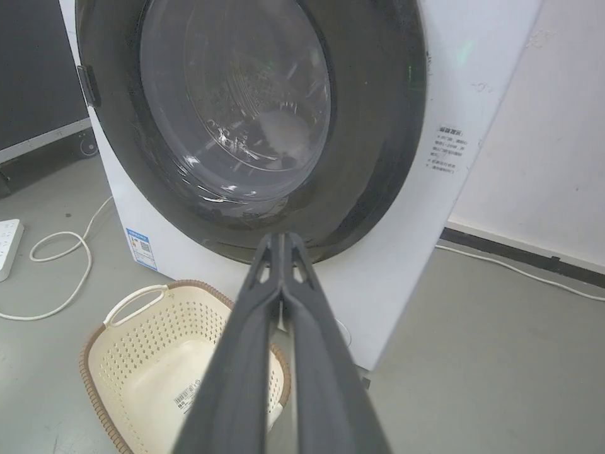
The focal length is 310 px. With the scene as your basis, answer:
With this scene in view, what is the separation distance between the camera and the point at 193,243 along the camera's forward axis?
0.60 metres

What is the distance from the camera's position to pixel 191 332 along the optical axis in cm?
61.4

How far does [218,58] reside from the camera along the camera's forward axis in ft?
1.33

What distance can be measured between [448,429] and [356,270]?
35.6 cm

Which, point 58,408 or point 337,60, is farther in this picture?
point 58,408

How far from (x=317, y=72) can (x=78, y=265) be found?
2.551 feet

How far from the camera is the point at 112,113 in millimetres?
456

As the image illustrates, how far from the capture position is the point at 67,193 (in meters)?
1.01

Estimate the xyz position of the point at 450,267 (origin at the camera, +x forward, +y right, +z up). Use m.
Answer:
(0.900, 0.411, -0.113)

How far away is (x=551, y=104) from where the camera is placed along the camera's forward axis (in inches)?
28.15

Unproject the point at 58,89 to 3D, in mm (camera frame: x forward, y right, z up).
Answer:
(976, -848, 480)

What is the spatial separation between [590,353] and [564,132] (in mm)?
501

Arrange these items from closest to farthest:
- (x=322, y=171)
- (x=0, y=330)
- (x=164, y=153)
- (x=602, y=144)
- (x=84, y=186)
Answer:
(x=322, y=171), (x=164, y=153), (x=0, y=330), (x=602, y=144), (x=84, y=186)

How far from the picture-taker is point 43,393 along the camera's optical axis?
1.663ft

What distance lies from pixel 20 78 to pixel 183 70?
33.15 inches

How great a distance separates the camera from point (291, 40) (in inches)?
13.72

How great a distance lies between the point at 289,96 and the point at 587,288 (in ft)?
3.21

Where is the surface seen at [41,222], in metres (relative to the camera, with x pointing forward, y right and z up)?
(0.876, -0.812, 0.014)

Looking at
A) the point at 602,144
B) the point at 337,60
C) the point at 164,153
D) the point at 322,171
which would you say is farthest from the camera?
the point at 602,144

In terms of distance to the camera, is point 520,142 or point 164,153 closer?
point 164,153

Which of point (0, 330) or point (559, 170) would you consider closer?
point (0, 330)

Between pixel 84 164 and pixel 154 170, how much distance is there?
0.98 metres

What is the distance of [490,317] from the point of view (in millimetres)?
773
